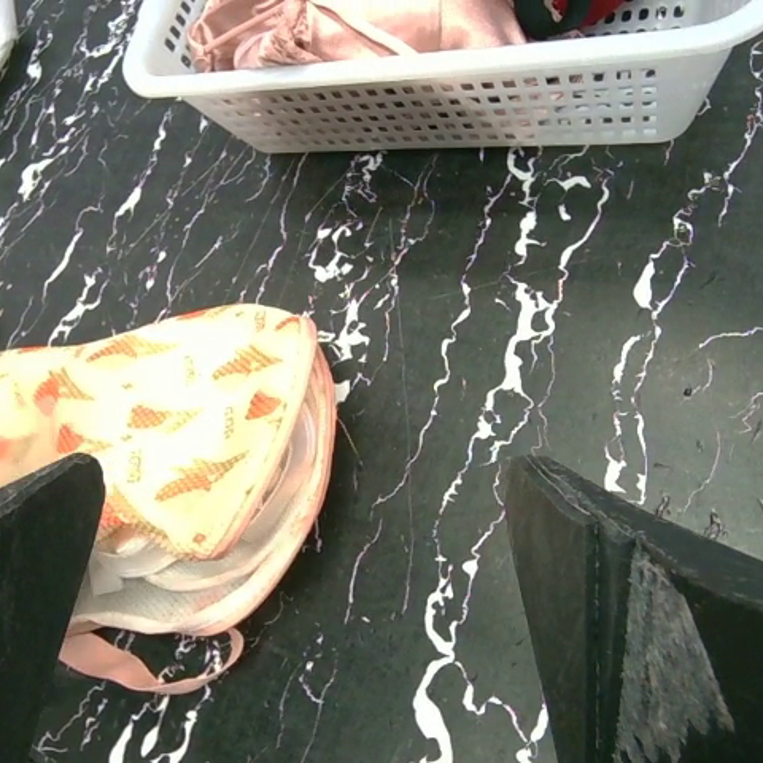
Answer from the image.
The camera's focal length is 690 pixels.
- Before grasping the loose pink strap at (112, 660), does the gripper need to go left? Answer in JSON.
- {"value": true}
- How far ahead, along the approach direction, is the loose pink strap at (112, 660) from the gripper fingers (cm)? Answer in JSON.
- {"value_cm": 4.4}
